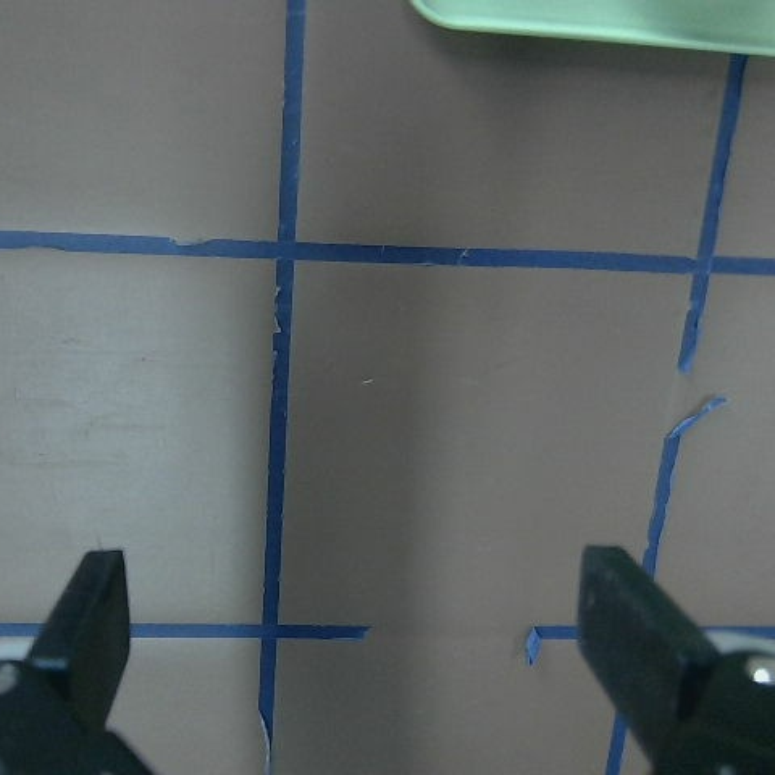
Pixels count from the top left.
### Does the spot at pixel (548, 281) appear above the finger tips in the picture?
yes

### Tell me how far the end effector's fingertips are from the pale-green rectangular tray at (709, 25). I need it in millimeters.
389 millimeters

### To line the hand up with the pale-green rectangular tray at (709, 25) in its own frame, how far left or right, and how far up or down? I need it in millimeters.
right: 200 millimeters, up: 175 millimeters

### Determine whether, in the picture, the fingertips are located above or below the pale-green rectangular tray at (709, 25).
below

